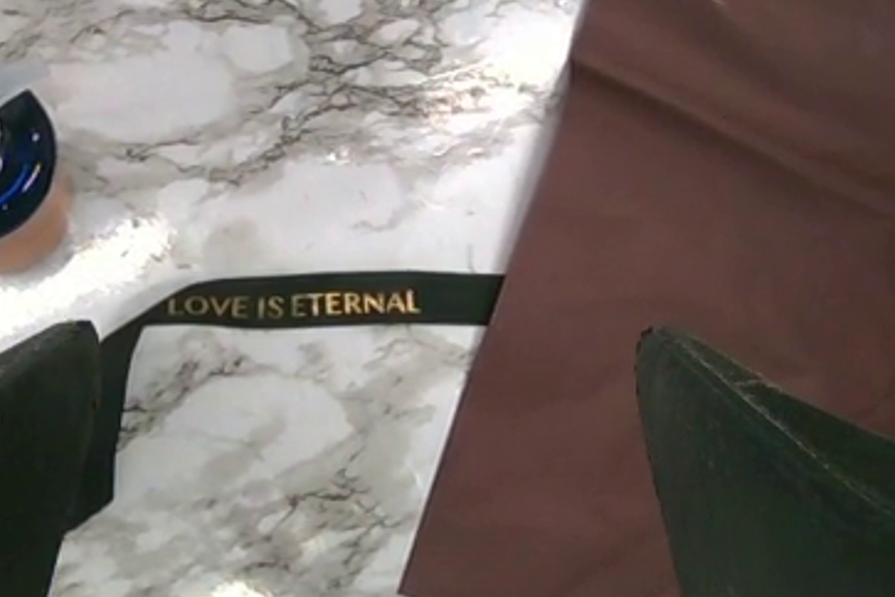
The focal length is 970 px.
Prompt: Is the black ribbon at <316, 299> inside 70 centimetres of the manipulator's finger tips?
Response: Yes

